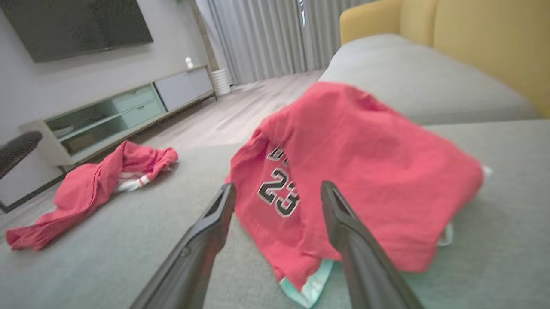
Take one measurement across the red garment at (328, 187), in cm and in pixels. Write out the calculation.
Actual size ~ 15.7 cm
Opposite edges: (252, 137), (433, 256)
Size in pixels = sqrt((433 - 252)**2 + (256 - 137)**2) = 217 px
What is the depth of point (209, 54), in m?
3.02
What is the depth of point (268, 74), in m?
3.60
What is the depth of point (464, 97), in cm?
44.7
